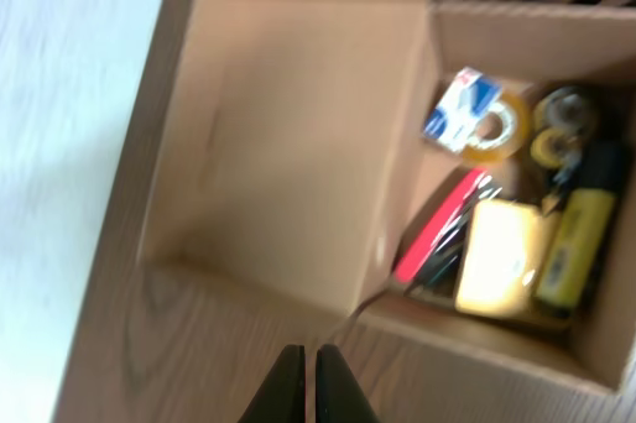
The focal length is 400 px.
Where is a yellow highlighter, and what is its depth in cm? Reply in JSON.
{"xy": [608, 155], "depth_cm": 24.8}
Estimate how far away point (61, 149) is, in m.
0.389
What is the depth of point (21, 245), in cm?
38.3
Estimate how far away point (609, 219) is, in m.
0.247
